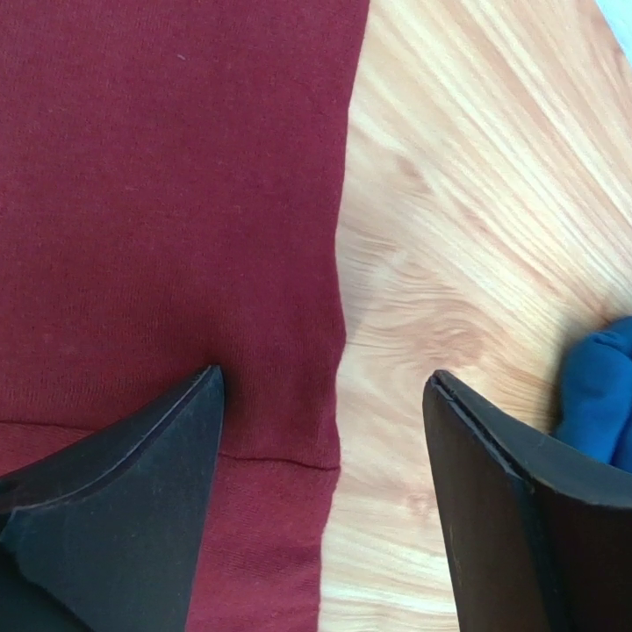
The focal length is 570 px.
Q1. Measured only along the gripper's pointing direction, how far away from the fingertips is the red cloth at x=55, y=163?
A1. 1.9 cm

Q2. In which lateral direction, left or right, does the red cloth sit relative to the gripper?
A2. left

